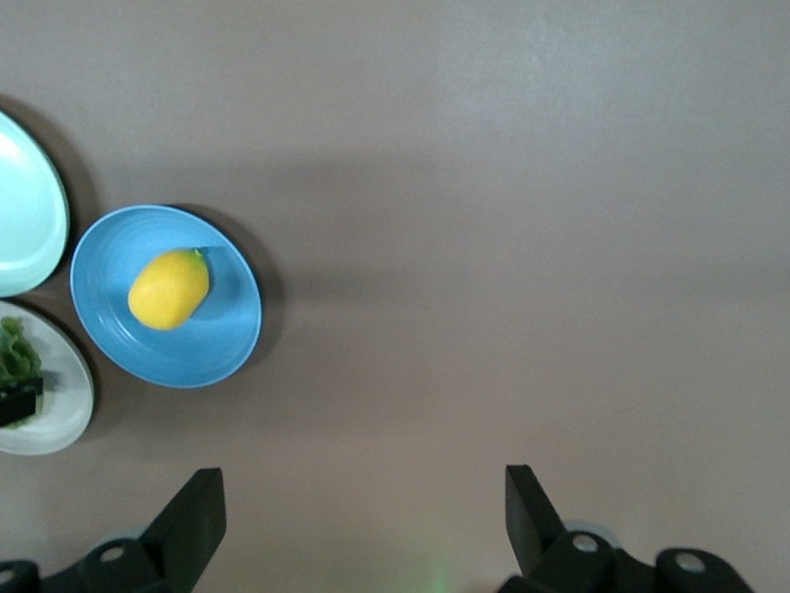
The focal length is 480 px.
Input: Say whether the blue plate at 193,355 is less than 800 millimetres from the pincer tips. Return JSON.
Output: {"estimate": true}
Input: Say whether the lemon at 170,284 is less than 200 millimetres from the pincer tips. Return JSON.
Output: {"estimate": false}
